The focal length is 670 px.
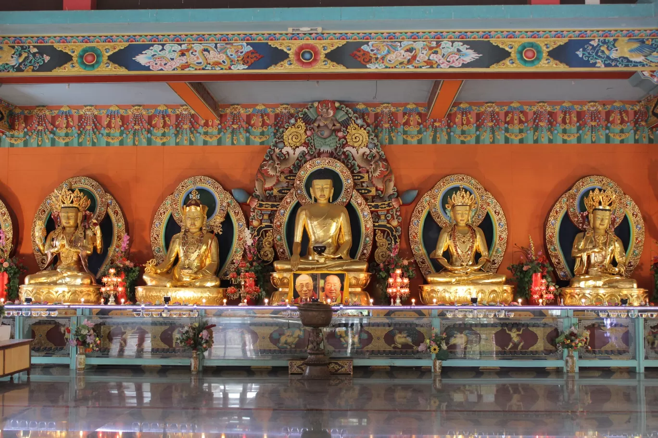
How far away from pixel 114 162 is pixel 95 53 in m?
3.18

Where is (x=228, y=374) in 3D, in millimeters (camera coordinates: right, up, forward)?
(-1254, -1948, 8375)

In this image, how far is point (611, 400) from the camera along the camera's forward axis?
21.6 feet

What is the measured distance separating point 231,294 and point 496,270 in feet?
13.3

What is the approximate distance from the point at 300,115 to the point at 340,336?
371 cm

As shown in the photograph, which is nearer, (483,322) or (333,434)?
(333,434)

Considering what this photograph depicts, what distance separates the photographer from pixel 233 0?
27.9ft

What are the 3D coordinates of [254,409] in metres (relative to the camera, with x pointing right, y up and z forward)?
(-0.69, -1.75, 6.14)

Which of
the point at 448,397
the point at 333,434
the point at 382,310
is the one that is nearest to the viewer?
the point at 333,434

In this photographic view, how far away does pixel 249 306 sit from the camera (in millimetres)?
8812

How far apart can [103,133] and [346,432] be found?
7.54 meters

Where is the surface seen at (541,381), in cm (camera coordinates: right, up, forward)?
(251, -191, 791)

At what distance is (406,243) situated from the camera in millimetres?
10547

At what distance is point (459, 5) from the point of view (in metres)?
8.12

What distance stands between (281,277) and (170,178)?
2602mm

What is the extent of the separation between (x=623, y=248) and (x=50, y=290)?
850 cm

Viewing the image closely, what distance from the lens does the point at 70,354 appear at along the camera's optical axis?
8.93 m

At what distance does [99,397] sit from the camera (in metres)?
6.66

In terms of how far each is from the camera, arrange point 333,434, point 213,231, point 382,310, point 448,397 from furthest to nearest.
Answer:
1. point 213,231
2. point 382,310
3. point 448,397
4. point 333,434

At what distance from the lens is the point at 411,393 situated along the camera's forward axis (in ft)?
23.1

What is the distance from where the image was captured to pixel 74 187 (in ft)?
35.1

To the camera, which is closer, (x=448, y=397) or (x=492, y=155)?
(x=448, y=397)

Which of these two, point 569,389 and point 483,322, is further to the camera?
point 483,322
